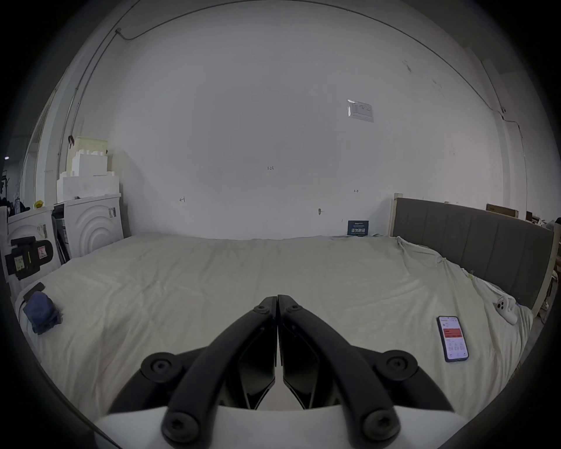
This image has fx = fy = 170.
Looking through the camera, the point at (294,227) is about 113 centimetres away.
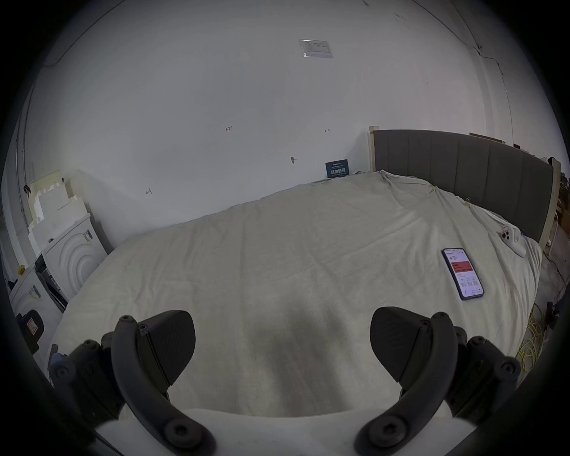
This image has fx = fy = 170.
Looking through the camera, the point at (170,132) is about 76 centimetres away.
